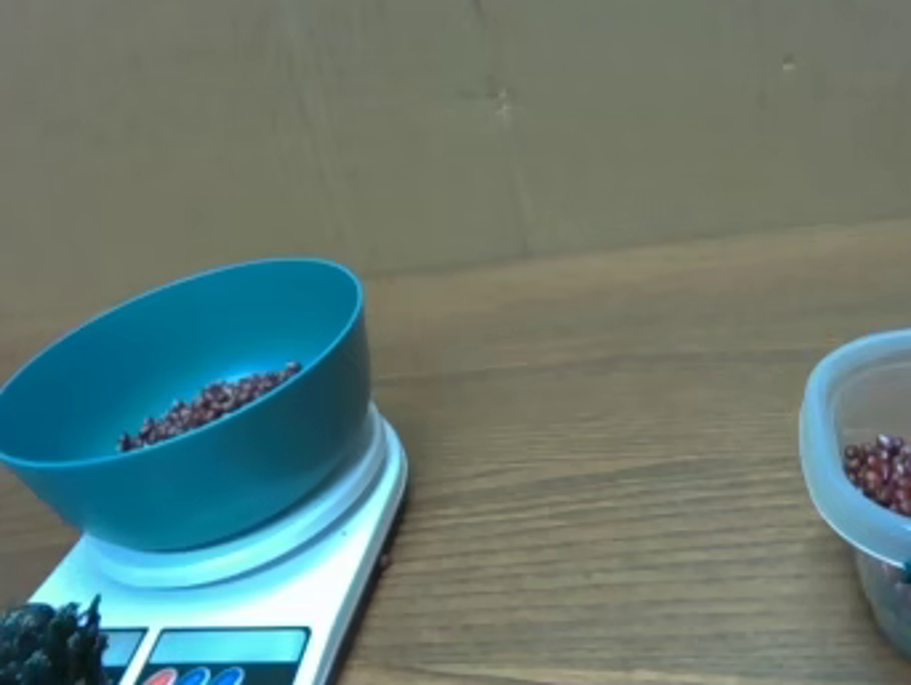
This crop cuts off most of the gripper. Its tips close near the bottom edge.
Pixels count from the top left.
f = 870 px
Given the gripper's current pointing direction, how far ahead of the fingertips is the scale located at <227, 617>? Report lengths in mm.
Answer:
Around 191 mm forward.
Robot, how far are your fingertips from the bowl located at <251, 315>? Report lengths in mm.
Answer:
The fingertips are 383 mm from the bowl located at <251, 315>.
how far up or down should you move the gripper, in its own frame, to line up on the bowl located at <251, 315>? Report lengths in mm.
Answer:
The up/down offset of the bowl located at <251, 315> from the tool axis, in the gripper frame, is 106 mm down.
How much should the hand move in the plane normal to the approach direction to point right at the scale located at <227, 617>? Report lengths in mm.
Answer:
The in-plane displacement from the gripper axis to the scale located at <227, 617> amounts to 117 mm to the left and 172 mm down.
